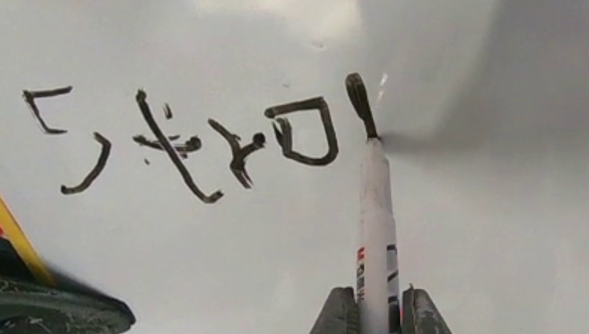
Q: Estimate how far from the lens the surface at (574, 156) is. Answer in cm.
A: About 17.2 cm
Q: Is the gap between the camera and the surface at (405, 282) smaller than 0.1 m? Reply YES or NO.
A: NO
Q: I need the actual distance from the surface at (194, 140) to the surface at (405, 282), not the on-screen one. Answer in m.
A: About 0.083 m
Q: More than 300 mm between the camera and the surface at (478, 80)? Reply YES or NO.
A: NO
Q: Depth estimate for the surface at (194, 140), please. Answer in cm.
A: About 19.2 cm
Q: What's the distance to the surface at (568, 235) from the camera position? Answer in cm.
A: About 18.9 cm
